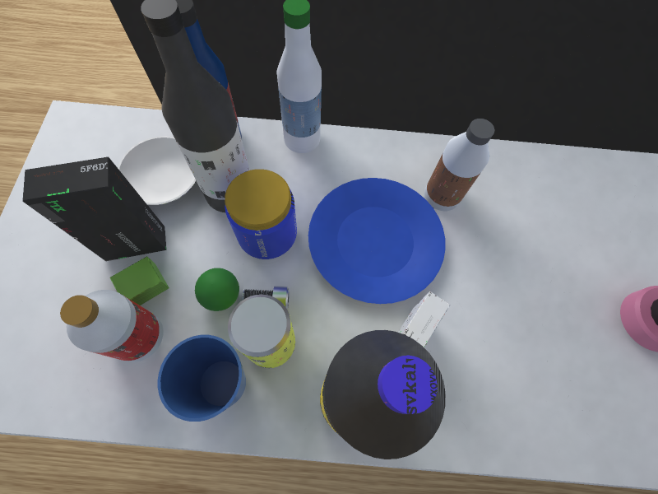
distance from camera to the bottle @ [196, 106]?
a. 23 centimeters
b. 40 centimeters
b
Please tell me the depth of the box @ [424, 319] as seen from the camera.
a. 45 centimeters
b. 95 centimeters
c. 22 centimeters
a
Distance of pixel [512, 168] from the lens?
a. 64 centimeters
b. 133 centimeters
a
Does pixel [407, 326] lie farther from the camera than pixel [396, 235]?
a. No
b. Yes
a
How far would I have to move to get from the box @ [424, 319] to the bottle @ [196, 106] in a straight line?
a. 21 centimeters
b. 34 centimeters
b
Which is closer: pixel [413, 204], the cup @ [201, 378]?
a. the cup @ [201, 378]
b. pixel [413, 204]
a
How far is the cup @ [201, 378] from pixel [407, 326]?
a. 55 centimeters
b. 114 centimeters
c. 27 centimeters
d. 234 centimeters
c
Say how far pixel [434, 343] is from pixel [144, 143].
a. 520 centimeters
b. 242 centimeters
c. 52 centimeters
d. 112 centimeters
c
